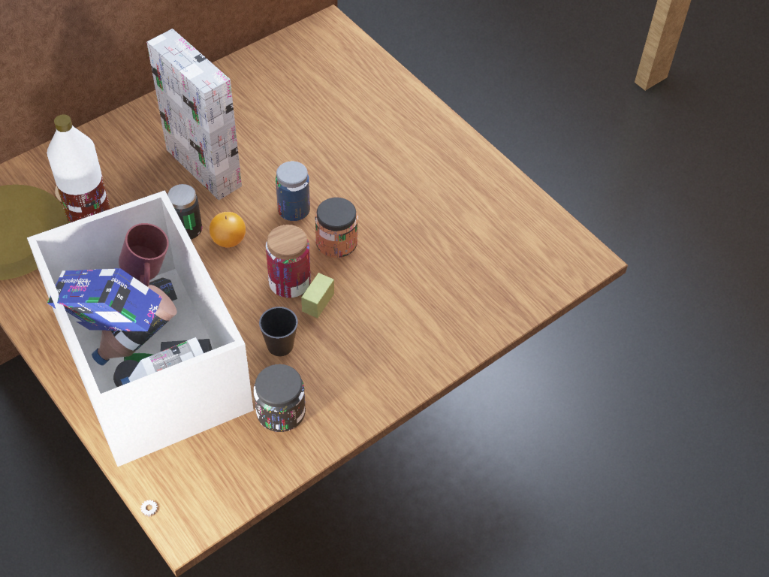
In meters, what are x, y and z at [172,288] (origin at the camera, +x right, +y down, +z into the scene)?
(-0.399, 0.001, 2.104)

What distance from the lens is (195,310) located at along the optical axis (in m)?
2.181

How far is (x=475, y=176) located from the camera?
7.929ft

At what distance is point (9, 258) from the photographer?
2243 millimetres

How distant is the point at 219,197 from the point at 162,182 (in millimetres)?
133

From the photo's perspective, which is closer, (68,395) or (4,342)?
(68,395)

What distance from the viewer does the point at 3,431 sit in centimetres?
273.1

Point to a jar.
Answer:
(336,227)

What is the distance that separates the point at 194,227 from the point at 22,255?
34.8 cm

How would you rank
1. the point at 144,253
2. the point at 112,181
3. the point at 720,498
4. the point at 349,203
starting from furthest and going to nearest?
the point at 720,498 → the point at 112,181 → the point at 349,203 → the point at 144,253

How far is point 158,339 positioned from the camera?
2.139m

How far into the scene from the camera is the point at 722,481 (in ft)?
8.878

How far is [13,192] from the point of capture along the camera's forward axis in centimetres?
233.1

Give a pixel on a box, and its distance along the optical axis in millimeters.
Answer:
(196, 113), 2190 millimeters

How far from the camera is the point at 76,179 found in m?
2.117

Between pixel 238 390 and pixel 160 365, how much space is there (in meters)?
0.162

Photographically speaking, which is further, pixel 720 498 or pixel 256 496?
pixel 720 498

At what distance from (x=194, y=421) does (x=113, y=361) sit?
0.761 feet

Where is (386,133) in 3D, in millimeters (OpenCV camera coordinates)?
(4, -344, 2485)
